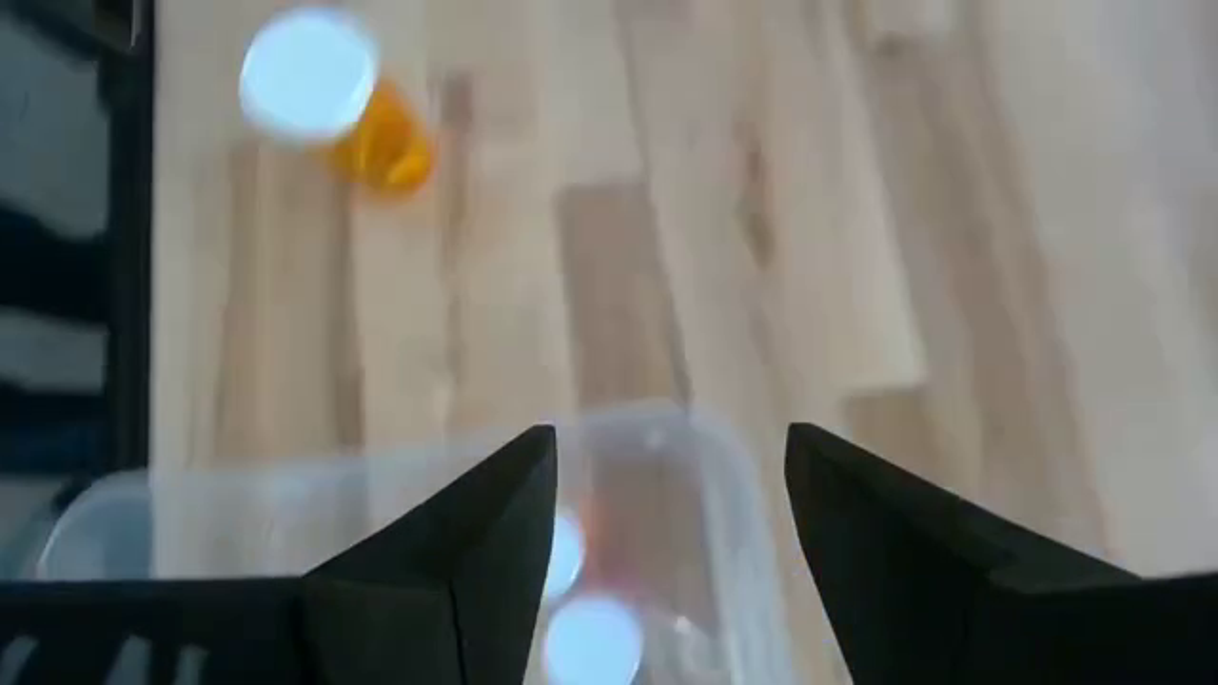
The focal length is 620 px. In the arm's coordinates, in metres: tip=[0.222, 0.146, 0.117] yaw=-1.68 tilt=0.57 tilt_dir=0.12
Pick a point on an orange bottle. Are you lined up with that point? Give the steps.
Orange bottle: pixel (337, 99)
Where the gripper would land: (699, 457)
Error right in the picture ~ -0.111 m
Error up in the picture ~ 0.113 m
Picture right, in the arm's axes = (cos(yaw), sin(yaw)) = (cos(-1.68), sin(-1.68)) = (-0.109, -0.994)
Picture up, in the arm's axes = (-sin(yaw), cos(yaw)) = (0.994, -0.109)
Move = error right * picture right + error up * picture up = -0.111 * (-0.109, -0.994) + 0.113 * (0.994, -0.109) = (0.124, 0.098) m
Goal = tip + move = (0.222, 0.146) + (0.124, 0.098) = (0.346, 0.244) m
Length of the move = sqrt(0.124**2 + 0.098**2) = 0.158 m
Lined up (within 0.02 m)? 0.158 >= 0.02, so no
